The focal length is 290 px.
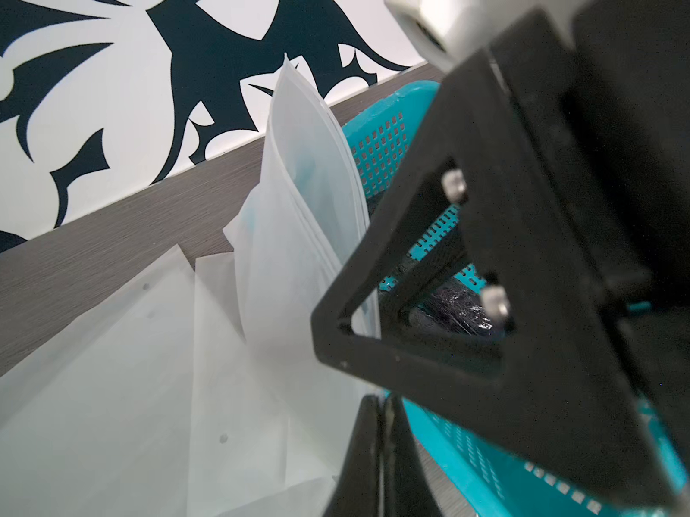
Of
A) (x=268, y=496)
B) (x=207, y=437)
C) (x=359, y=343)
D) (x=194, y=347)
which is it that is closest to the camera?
(x=359, y=343)

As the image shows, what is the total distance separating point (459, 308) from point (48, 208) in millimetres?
591

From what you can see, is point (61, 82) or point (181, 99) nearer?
point (61, 82)

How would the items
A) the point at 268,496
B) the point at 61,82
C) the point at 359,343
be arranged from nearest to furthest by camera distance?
the point at 359,343 → the point at 268,496 → the point at 61,82

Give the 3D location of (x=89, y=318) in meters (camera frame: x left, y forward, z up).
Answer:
(0.299, 0.382, -0.066)

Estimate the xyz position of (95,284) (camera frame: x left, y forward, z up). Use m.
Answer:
(0.318, 0.413, -0.030)

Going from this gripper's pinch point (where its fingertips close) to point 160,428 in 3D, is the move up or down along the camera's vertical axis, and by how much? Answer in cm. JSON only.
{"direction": "down", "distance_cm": 10.9}

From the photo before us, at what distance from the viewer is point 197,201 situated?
0.453 metres

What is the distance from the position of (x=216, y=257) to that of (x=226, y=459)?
0.712 feet

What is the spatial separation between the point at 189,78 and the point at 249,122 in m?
0.099

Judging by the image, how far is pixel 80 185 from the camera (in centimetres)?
47.2

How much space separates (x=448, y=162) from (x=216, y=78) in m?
0.497

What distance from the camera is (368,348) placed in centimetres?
7.9

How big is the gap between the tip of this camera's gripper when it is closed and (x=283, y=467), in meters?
0.231

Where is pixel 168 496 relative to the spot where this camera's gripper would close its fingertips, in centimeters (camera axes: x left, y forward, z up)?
(16.6, 18.8, -15.1)

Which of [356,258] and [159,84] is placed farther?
[159,84]

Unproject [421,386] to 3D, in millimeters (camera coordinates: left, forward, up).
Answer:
(-18, 64, -27)

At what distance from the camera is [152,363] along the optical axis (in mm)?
345

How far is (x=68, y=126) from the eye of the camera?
0.416m

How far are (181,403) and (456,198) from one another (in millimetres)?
354

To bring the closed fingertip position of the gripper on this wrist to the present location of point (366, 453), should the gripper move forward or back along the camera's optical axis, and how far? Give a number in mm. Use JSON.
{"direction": "back", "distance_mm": 26}

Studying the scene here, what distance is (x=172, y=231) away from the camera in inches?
17.11

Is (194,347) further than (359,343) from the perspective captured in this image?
Yes

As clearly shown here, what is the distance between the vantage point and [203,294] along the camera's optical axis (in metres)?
0.376

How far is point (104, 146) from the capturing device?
1.478 feet

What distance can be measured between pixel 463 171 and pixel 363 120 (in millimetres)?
296

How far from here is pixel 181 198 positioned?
1.514 ft
